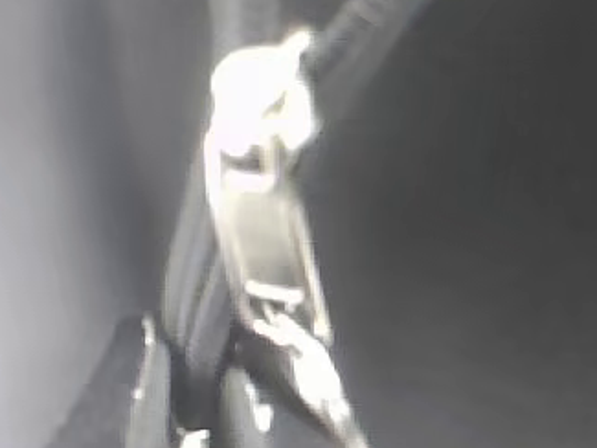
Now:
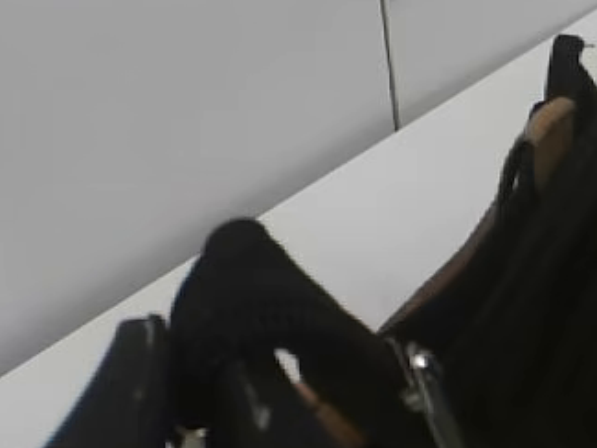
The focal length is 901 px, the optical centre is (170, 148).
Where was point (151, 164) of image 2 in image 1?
out of view
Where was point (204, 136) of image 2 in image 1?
out of view
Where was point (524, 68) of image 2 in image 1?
out of view
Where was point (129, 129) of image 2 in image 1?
out of view
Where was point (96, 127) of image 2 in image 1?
out of view
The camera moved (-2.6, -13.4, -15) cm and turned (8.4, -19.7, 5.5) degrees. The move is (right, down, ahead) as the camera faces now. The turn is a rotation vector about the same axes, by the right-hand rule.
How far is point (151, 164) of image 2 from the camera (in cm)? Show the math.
In image 1: out of view, so can't triangulate
Depth by eye ~ 53.1 cm
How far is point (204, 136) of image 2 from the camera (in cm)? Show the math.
In image 1: out of view, so can't triangulate
Depth by eye ~ 54.6 cm
